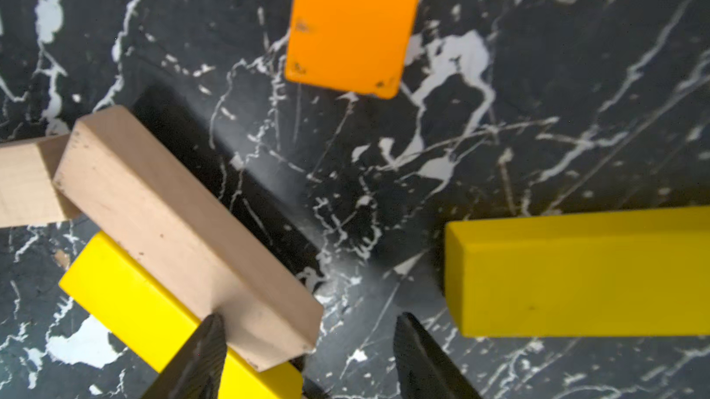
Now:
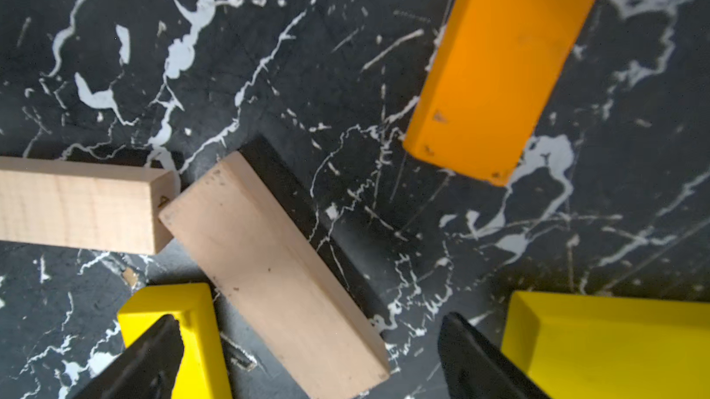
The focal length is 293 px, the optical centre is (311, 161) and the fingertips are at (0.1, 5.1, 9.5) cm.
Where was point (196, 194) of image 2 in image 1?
[70, 159]
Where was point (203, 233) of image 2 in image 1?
[93, 200]
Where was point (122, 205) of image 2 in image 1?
[19, 174]
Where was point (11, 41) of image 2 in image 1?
out of view
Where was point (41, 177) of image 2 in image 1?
out of view
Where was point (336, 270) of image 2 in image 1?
[252, 225]
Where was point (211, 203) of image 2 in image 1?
[86, 168]
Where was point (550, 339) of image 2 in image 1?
[481, 268]
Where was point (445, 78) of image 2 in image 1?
out of view
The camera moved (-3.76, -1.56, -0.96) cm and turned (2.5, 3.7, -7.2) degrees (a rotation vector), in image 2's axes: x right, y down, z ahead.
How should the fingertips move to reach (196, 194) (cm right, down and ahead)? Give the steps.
In image 1: (70, 159)
Lens distortion: small
Without the rotation = (70, 159) rotated by (-2.5, -3.7, 7.2) degrees = (38, 139)
Parallax in x = 38 − 196 = -158 px
Pixels from centre = 38 − 311 = -273 px
Depth = (focal length × move right − pixels from centre × move ahead) / parallax = (293 × (-3.76) − (-273) × (-0.96)) / (-158) = (-1101.68 − 262.08) / (-158) = -1363.76 / (-158) = 8.6 cm
Right of the camera = (x − centre x) × depth / focal length = (196 − 311) × 8.6 / 293 = -3.4 cm
Down from the camera = (y − centre y) × depth / focal length = (194 − 161) × 8.6 / 293 = 1.0 cm
Offset = (right, down, depth) − fingertips = (-3.4, 1.0, 8.6) − (0.1, 5.1, 9.5) = (-3.5, -4.1, -0.9) cm
Would closing now pinch that exact spot? no
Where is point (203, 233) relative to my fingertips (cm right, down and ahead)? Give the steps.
In image 1: (93, 200)
Lens distortion: small
Without the rotation = (93, 200) rotated by (-2.5, -3.7, 7.2) degrees = (57, 185)
Parallax in x = 57 − 203 = -146 px
Pixels from centre = 57 − 311 = -254 px
Depth = (focal length × move right − pixels from centre × move ahead) / parallax = (293 × (-3.76) − (-254) × (-0.96)) / (-146) = (-1101.68 − 243.84) / (-146) = -1345.52 / (-146) = 9.2 cm
Right of the camera ≈ -3.4 cm
Down from the camera ≈ 2.1 cm
Offset = (right, down, depth) − fingertips = (-3.4, 2.1, 9.2) − (0.1, 5.1, 9.5) = (-3.5, -3.0, -0.3) cm
Would closing now pinch that exact spot? no
